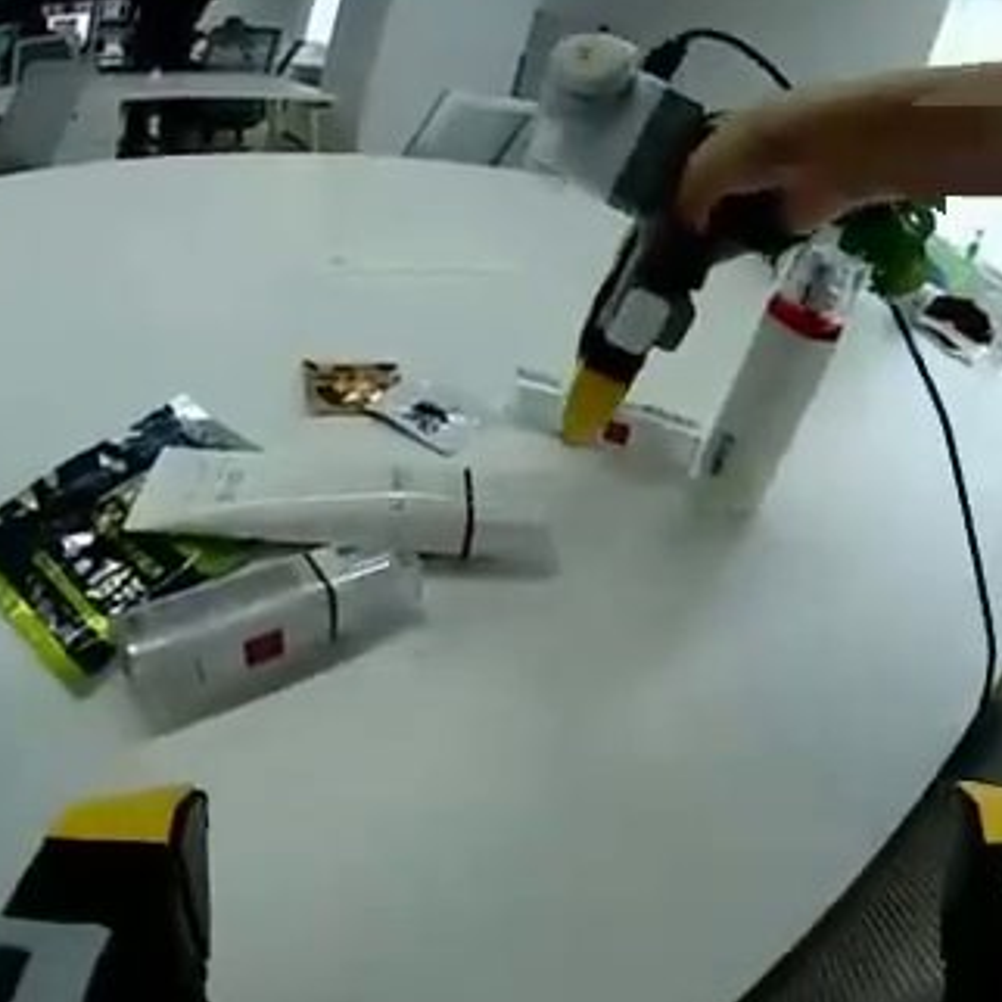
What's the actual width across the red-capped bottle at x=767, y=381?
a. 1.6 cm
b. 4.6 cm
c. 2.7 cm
b

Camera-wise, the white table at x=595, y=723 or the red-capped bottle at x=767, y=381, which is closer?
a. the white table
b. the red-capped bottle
a

